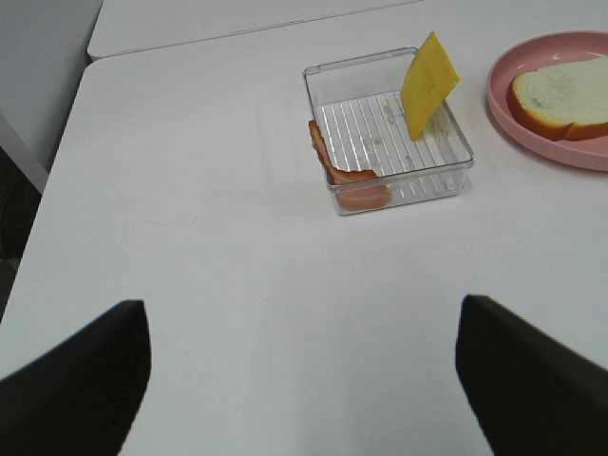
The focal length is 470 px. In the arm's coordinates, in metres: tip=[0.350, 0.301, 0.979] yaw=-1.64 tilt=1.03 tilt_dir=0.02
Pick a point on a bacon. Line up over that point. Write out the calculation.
Bacon: pixel (330, 168)
Spot straight below the gripper: below the picture
Error right in the picture ≈ 0.002 m
Error up in the picture ≈ 0.244 m
Picture right, in the arm's axes = (cos(yaw), sin(yaw)) = (cos(-1.64), sin(-1.64)) = (-0.069, -0.998)
Picture up, in the arm's axes = (-sin(yaw), cos(yaw)) = (0.998, -0.069)
Move = error right * picture right + error up * picture up = 0.002 * (-0.069, -0.998) + 0.244 * (0.998, -0.069) = (0.243, -0.019) m
New position = tip + move = (0.350, 0.301) + (0.243, -0.019) = (0.593, 0.282) m
Distance to move = sqrt(0.243^2 + (-0.019)^2) = 0.244 m
Lined up to begin with (within 0.02 m)? 0.244 >= 0.02, so no
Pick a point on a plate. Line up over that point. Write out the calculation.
Plate: pixel (589, 151)
Spot straight below the gripper: below the picture
Error right in the picture ≈ 0.235 m
Error up in the picture ≈ 0.252 m
Picture right, in the arm's axes = (cos(yaw), sin(yaw)) = (cos(-1.64), sin(-1.64)) = (-0.069, -0.998)
Picture up, in the arm's axes = (-sin(yaw), cos(yaw)) = (0.998, -0.069)
Move = error right * picture right + error up * picture up = 0.235 * (-0.069, -0.998) + 0.252 * (0.998, -0.069) = (0.235, -0.252) m
New position = tip + move = (0.350, 0.301) + (0.235, -0.252) = (0.585, 0.049) m
Distance to move = sqrt(0.235^2 + (-0.252)^2) = 0.345 m
Lined up to begin with (within 0.02 m)? 0.345 >= 0.02, so no
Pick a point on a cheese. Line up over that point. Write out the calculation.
Cheese: pixel (429, 85)
Spot straight below the gripper: below the picture
Error right in the picture ≈ 0.109 m
Error up in the picture ≈ 0.348 m
Picture right, in the arm's axes = (cos(yaw), sin(yaw)) = (cos(-1.64), sin(-1.64)) = (-0.069, -0.998)
Picture up, in the arm's axes = (-sin(yaw), cos(yaw)) = (0.998, -0.069)
Move = error right * picture right + error up * picture up = 0.109 * (-0.069, -0.998) + 0.348 * (0.998, -0.069) = (0.340, -0.133) m
New position = tip + move = (0.350, 0.301) + (0.340, -0.133) = (0.690, 0.168) m
Distance to move = sqrt(0.340^2 + (-0.133)^2) = 0.365 m
Lined up to begin with (within 0.02 m)? 0.365 >= 0.02, so no
